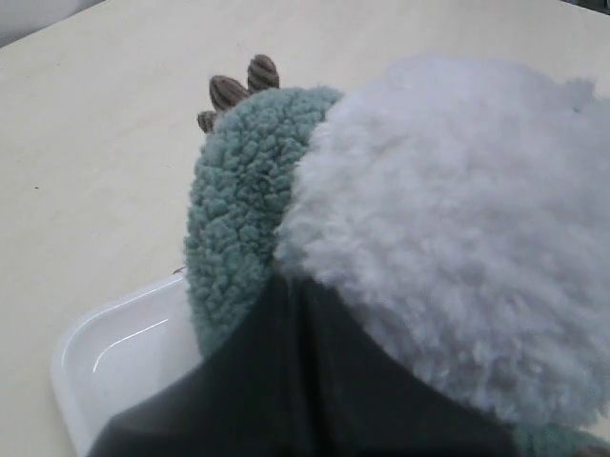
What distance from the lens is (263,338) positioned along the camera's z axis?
0.271 ft

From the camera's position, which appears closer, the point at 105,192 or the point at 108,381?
the point at 108,381

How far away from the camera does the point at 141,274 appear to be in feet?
0.83

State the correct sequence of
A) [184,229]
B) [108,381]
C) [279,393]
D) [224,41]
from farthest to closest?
[224,41]
[184,229]
[108,381]
[279,393]

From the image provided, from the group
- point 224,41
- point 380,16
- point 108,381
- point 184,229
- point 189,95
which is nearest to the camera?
point 108,381

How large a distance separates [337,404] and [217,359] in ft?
0.07

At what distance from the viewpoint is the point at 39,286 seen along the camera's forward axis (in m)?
0.24

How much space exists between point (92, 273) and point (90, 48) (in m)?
0.24

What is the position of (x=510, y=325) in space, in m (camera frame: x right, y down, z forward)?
(0.040, 0.023, 0.092)

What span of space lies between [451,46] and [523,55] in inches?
3.58

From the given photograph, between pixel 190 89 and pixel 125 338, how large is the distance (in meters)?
0.22

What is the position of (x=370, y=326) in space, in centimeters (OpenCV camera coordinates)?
(1.4, 2.5, 9.8)

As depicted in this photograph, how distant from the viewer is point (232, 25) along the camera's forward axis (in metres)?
0.48

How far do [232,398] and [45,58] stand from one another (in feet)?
1.31

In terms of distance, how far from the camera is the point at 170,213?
288 millimetres

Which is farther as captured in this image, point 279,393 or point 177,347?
point 177,347

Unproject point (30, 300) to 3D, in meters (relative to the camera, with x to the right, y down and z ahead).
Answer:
(-0.134, 0.046, 0.233)

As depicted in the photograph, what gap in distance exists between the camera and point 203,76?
40.4 centimetres

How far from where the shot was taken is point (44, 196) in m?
0.28

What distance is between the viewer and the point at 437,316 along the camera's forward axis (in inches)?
3.72

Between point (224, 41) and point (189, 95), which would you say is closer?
point (189, 95)

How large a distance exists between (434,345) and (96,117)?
315 millimetres

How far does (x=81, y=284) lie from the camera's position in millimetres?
244
